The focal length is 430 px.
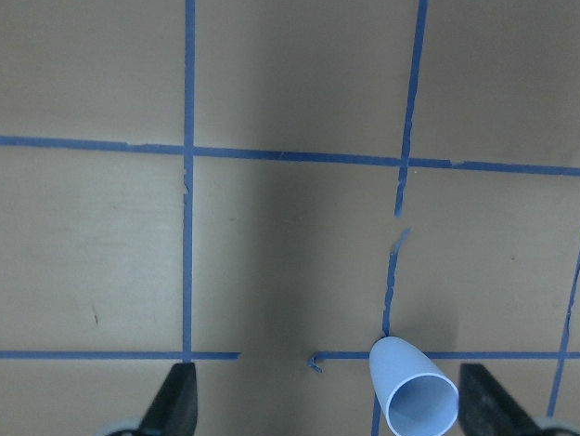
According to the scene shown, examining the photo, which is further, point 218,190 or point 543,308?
point 543,308

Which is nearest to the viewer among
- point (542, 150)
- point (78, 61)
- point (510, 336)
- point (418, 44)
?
point (78, 61)

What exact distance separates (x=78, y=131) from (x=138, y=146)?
6.4cm

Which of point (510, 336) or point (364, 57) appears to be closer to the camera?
point (364, 57)

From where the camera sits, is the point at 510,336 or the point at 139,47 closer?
the point at 139,47

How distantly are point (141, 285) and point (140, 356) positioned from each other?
0.087 m

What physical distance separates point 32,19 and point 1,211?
20.5 centimetres

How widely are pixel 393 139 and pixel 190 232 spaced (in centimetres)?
25.7

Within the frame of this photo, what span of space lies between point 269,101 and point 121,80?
16.0 centimetres

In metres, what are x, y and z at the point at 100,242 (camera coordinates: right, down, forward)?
(-0.212, 0.027, 0.483)

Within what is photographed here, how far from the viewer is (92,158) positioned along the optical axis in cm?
46.8

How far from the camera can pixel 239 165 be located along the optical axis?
0.486 m

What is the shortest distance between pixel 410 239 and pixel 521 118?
19.5 centimetres

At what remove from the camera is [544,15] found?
49.4 cm

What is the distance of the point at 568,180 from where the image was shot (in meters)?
0.529

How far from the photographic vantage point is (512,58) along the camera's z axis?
1.635ft

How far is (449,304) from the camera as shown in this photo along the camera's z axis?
1.767 feet

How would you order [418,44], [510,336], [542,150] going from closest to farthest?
1. [418,44]
2. [542,150]
3. [510,336]

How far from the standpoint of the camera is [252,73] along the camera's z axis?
1.547 feet

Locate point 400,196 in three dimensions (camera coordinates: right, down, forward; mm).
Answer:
(131, -25, 510)

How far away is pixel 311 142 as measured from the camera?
0.490m

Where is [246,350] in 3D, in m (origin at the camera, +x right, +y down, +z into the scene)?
(-0.053, 0.161, 0.520)

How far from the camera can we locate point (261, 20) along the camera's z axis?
0.464 m
